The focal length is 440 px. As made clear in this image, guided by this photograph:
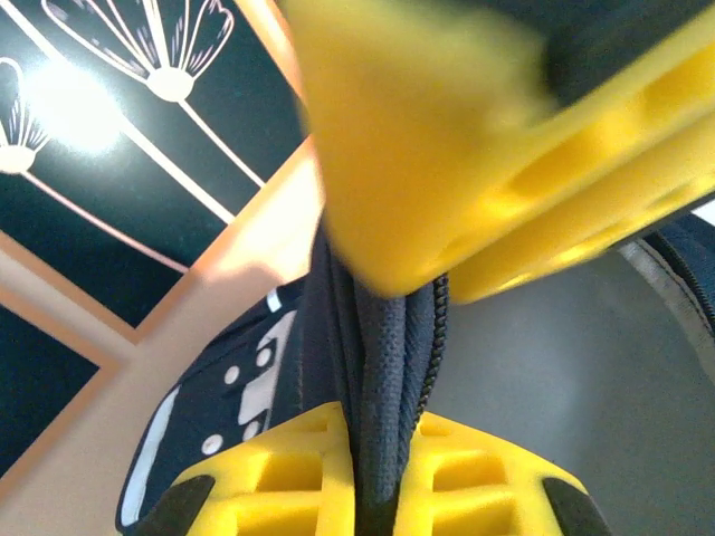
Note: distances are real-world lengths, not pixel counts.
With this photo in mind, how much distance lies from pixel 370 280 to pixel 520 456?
37 millimetres

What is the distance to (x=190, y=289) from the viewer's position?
17.52 inches

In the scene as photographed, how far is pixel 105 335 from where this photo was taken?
0.396 m

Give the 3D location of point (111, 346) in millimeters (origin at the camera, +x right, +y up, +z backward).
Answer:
(-223, -70, -400)

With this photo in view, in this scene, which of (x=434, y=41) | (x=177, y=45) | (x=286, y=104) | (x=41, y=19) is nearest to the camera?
(x=434, y=41)

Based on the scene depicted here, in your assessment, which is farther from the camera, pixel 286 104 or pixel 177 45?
pixel 286 104

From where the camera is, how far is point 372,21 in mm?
38

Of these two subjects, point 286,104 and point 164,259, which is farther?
point 286,104

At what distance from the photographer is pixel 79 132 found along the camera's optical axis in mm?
370

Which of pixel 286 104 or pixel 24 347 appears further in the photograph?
pixel 286 104

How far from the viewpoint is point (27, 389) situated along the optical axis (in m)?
0.361

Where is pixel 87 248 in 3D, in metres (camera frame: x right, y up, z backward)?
(-0.233, 0.019, -0.381)

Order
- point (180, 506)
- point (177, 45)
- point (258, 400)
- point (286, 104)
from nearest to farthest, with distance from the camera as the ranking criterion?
point (180, 506) < point (258, 400) < point (177, 45) < point (286, 104)

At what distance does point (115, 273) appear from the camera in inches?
15.67

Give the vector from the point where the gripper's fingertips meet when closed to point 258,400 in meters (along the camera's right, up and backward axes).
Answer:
(-0.065, -0.052, -0.198)

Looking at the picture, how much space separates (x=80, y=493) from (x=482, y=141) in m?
0.484

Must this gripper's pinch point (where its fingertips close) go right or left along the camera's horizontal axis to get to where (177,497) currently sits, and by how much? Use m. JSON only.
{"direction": "left", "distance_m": 0.026}

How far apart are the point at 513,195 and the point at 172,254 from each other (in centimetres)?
43.2

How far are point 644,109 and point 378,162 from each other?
0.025 meters

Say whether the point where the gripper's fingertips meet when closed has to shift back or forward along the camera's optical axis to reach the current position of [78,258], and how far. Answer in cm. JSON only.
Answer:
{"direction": "forward", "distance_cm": 28.4}

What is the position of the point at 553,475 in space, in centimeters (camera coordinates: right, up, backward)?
(2.9, -3.0, -6.5)

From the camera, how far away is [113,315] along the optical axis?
399 mm

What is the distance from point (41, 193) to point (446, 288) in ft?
1.302

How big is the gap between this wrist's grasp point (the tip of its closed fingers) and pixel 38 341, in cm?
37.8

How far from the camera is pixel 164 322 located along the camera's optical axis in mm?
431

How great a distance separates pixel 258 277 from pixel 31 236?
0.690 ft

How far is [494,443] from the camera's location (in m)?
0.074
